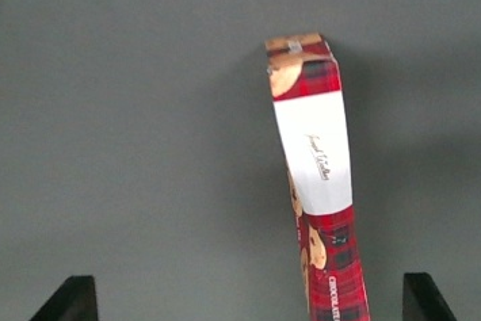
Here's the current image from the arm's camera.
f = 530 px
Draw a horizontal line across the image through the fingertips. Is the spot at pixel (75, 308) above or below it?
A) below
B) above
A)
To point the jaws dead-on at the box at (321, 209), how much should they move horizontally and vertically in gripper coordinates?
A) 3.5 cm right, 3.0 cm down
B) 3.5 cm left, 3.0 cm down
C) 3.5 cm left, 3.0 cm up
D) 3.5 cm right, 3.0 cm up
A)
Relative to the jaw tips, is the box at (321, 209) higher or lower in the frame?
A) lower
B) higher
B)
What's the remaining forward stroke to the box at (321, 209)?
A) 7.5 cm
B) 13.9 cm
B)
